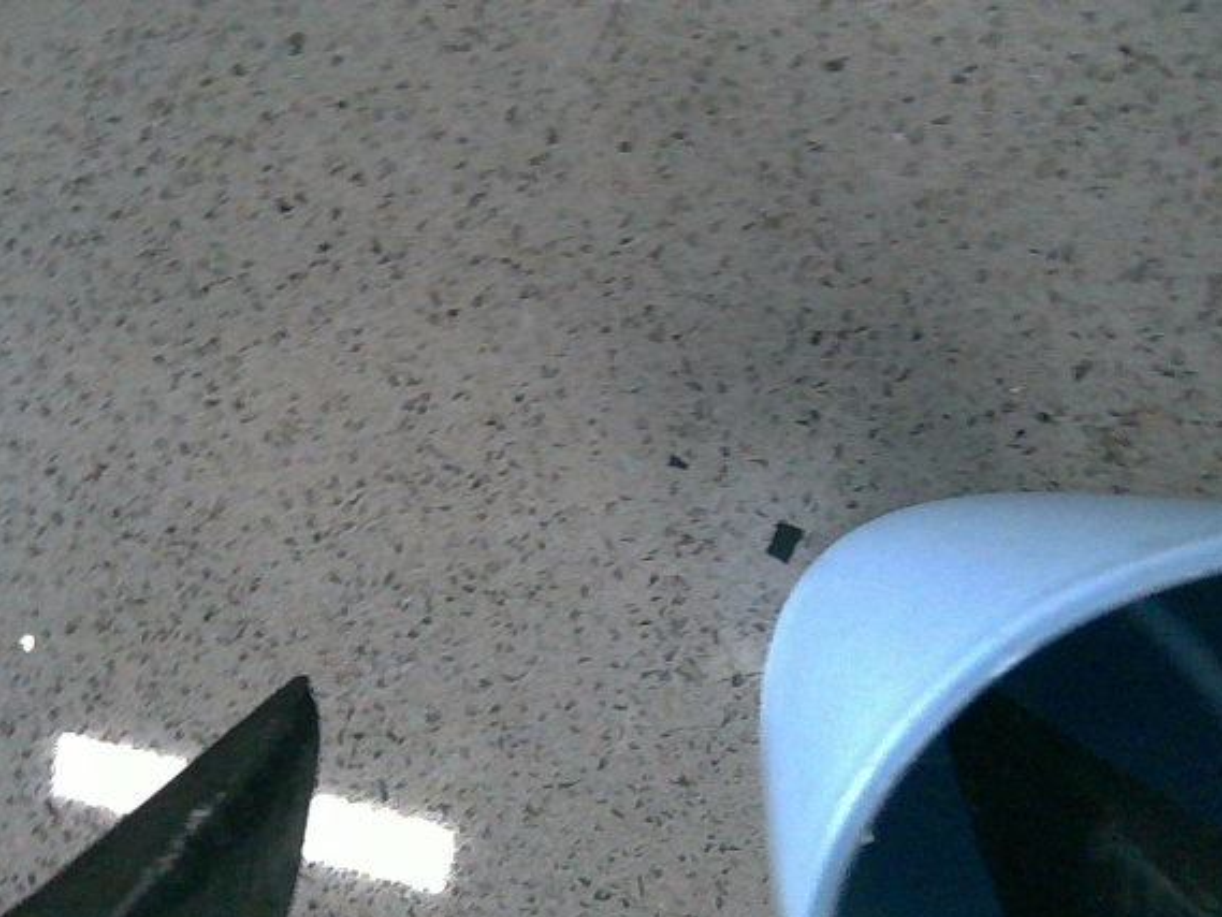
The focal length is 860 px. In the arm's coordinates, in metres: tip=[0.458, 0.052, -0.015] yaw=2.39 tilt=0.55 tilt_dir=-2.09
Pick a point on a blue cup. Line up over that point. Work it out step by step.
Blue cup: pixel (868, 668)
Spot straight below the gripper: (634, 640)
Gap right in the image ≈ 0.024 m
Gap up in the image ≈ 0.008 m (measured in the arm's xy plane; from this camera angle, the point appears below the landing spot)
Image right, in the arm's axes = (cos(yaw), sin(yaw)) = (cos(2.39), sin(2.39)) = (-0.731, 0.683)
Image up, in the arm's axes = (-sin(yaw), cos(yaw)) = (-0.683, -0.731)
Move = gap right · image right + gap up · image up = 0.024 · (-0.731, 0.683) + 0.008 · (-0.683, -0.731) = (-0.023, 0.011) m
New position = tip + move = (0.458, 0.052) + (-0.023, 0.011) = (0.435, 0.063) m
Distance to move = √((-0.023)² + 0.011²) = 0.025 m
Lined up before the move (within 0.02 m)? 0.025 ≥ 0.02, so no
